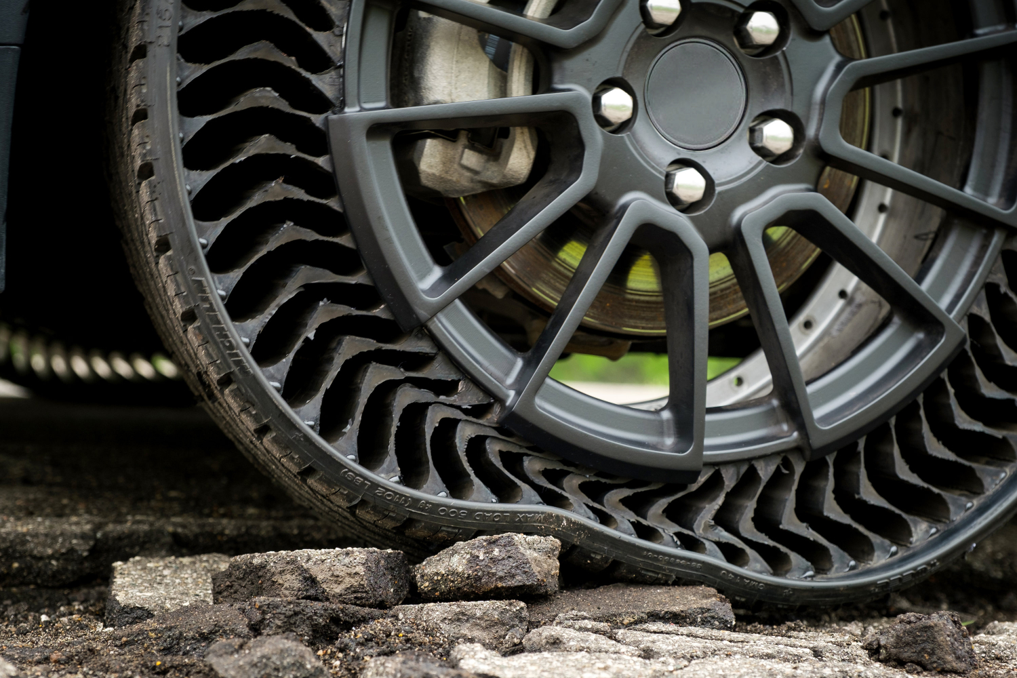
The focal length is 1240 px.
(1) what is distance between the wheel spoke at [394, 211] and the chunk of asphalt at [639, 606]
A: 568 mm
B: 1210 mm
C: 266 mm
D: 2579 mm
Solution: C
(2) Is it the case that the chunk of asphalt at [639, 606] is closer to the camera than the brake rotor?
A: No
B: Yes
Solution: B
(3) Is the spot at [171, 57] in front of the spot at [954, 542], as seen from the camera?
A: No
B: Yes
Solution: B
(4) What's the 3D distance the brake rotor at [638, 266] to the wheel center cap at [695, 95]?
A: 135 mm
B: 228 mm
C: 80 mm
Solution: A
